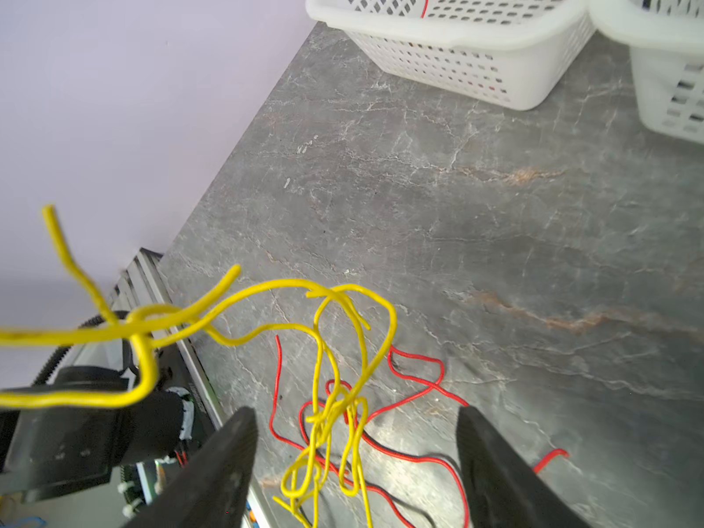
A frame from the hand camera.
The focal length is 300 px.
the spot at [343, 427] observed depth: 10.0 in.
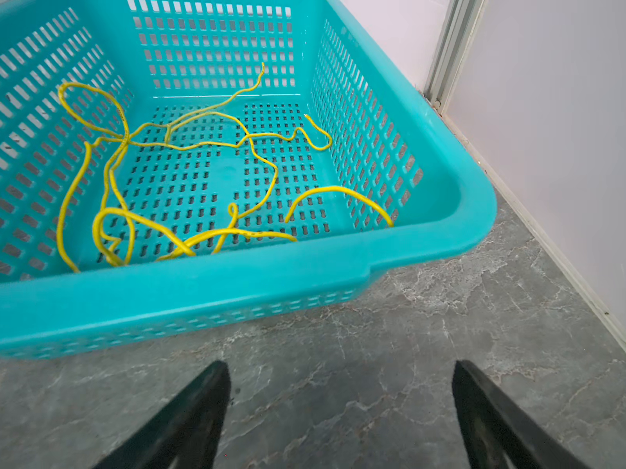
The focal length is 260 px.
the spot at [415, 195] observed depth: 5.1 in.
